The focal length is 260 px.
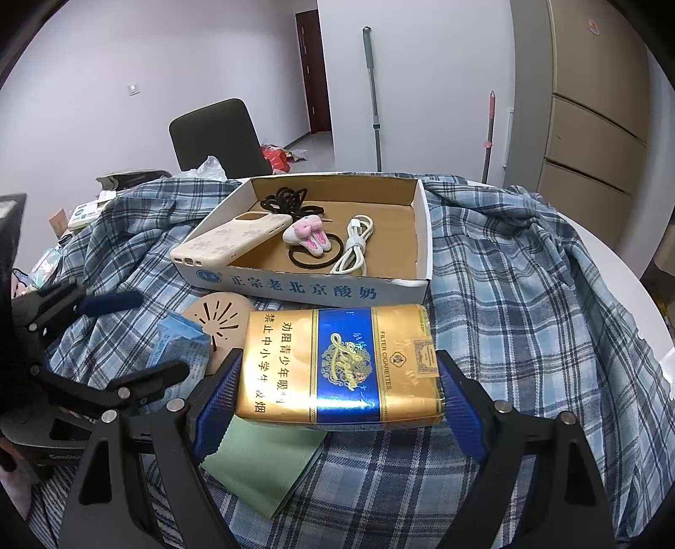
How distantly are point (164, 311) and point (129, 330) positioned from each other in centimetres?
5.3

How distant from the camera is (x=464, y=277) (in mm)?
213

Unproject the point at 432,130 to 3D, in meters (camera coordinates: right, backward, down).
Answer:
(0.482, -1.075, -0.758)

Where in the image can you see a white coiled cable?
(355, 245)

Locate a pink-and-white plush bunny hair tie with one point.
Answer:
(306, 237)

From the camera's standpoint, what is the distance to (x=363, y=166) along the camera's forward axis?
1.333m

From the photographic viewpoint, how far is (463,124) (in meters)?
0.996

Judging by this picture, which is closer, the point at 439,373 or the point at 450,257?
the point at 439,373

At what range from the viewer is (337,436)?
0.140 metres

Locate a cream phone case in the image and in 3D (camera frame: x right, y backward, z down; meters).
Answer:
(232, 241), at (-0.096, -0.226, -0.038)

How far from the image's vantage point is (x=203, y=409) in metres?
0.070

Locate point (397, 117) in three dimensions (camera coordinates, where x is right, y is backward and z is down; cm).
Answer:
(30.7, -108.5, -82.5)

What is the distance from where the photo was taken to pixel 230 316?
0.196 metres

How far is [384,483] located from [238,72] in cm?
304.2

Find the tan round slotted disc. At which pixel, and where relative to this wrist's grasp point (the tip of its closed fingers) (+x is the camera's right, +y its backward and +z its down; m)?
(224, 321), offset (-0.092, -0.065, -0.005)

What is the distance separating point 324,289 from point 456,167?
1.307 m

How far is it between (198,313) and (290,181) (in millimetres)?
220

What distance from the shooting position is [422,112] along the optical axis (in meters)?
1.025

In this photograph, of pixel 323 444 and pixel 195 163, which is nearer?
pixel 323 444

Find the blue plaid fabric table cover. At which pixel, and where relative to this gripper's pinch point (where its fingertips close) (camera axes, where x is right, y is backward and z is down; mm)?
[527, 338], offset (159, -40, 11)

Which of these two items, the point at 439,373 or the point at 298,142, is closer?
the point at 439,373

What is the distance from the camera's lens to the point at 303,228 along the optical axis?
25.5 centimetres

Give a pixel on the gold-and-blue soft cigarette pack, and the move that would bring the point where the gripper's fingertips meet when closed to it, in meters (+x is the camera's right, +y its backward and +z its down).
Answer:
[342, 363], offset (0.001, 0.026, -0.003)
